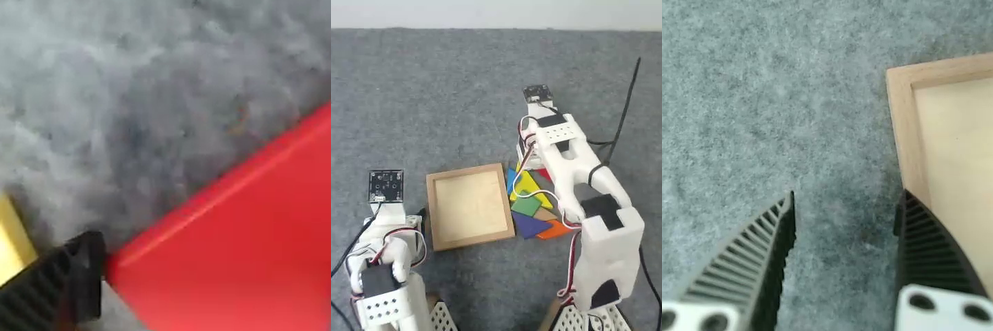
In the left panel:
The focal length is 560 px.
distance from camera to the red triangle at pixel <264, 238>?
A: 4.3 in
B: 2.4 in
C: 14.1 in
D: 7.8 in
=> A
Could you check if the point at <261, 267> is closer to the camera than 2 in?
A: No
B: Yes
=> A
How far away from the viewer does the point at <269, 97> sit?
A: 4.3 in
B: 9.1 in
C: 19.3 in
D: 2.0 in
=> A
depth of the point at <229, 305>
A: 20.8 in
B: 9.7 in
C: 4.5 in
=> C
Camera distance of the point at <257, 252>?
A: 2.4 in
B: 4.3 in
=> B
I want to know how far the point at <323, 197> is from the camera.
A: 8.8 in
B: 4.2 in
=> B
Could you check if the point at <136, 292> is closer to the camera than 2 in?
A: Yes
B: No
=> B
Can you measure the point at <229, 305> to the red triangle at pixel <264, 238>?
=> 0.6 in
